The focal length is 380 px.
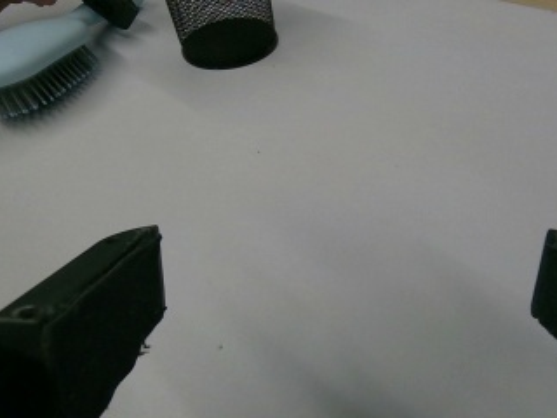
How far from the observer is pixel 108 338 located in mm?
69

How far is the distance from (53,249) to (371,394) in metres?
0.175

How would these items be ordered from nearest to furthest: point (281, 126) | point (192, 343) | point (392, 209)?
point (192, 343) < point (392, 209) < point (281, 126)

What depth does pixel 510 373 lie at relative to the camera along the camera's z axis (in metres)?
0.132

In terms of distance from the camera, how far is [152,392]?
0.495ft

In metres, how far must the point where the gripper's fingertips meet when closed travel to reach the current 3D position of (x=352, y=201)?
0.090

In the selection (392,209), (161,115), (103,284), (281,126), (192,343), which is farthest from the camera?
(161,115)

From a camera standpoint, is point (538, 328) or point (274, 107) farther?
point (274, 107)

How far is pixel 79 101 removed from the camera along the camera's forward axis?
0.999 feet

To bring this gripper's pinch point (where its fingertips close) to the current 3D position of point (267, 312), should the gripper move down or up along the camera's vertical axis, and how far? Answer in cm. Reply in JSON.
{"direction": "down", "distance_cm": 3.8}

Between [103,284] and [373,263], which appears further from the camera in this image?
[373,263]

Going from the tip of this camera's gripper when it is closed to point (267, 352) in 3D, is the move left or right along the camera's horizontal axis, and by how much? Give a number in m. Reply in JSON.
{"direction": "left", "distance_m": 0.022}

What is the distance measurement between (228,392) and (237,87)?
0.703 ft

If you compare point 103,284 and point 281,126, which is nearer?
point 103,284

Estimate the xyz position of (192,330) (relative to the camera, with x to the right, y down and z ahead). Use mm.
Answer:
(-37, 52, 166)

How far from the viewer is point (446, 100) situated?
24.4 centimetres

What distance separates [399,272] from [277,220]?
6.7cm

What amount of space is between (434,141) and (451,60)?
99mm

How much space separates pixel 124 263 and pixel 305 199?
139 millimetres

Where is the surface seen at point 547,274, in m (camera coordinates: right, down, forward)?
(0.061, 0.015, 0.080)

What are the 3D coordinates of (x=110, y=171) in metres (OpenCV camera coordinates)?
(-0.104, -0.023, 0.244)

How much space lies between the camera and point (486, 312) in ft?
0.485

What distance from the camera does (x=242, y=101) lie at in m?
0.273

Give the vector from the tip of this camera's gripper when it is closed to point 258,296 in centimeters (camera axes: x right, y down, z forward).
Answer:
(-2.7, 3.3, 5.9)

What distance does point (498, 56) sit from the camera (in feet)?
0.884

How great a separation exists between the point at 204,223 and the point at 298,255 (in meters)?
0.055

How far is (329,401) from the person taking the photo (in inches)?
5.40
